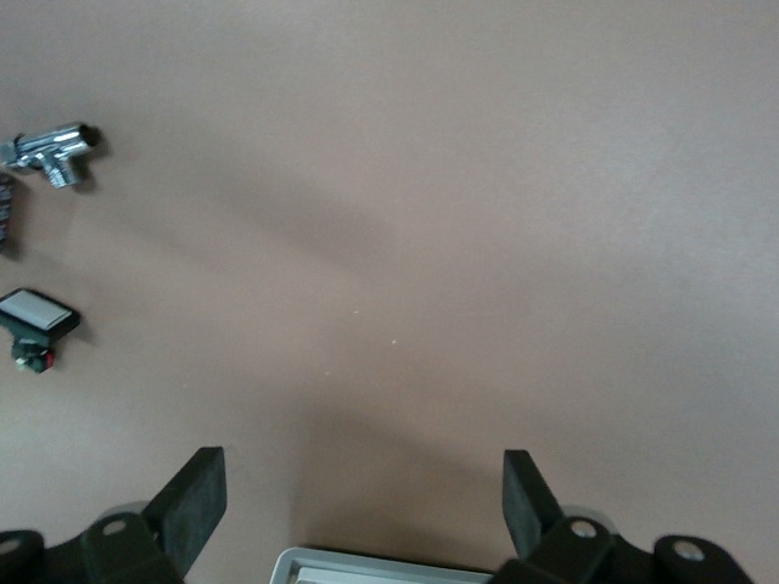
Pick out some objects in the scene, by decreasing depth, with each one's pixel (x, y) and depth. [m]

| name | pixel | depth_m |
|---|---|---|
| small black electronic device | [35, 320] | 0.342 |
| chrome metal pipe fitting | [52, 152] | 0.306 |

